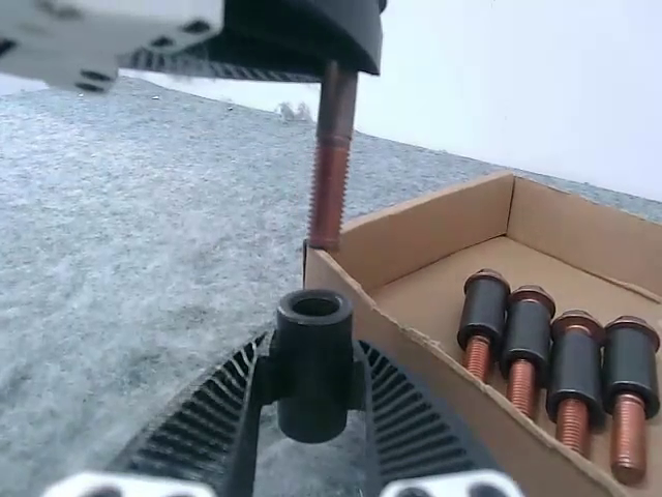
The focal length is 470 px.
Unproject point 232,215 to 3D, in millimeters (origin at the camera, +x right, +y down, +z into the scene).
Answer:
(-71, -22, 305)

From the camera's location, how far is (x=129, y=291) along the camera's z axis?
22.8 centimetres

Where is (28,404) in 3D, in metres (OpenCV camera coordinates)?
(-0.112, 0.056, 0.167)

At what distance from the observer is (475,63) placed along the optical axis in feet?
1.322

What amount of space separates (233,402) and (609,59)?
380 mm

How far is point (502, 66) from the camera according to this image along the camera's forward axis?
15.45 inches

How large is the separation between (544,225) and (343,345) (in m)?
0.203

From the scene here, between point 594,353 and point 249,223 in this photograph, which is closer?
point 594,353

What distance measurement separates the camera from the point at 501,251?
27.6cm

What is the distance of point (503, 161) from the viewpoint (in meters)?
0.420

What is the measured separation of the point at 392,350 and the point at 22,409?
0.133m

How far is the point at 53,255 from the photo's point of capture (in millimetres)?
255

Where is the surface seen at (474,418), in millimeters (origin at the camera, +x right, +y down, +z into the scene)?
(40, 51, 139)

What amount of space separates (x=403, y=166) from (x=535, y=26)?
0.147 meters

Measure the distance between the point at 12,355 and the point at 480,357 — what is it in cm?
18.7

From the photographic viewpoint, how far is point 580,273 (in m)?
0.257

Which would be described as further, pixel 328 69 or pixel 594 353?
pixel 594 353

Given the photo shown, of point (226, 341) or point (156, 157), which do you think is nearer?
point (226, 341)

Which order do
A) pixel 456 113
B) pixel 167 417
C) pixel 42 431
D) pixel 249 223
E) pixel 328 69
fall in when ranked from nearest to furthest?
pixel 167 417 < pixel 328 69 < pixel 42 431 < pixel 249 223 < pixel 456 113

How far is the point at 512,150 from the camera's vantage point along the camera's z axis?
412 mm

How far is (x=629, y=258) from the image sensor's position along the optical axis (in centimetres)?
24.1

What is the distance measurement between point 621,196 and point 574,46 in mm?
121

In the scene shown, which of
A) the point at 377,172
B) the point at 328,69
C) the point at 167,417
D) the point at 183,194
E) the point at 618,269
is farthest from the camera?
the point at 377,172
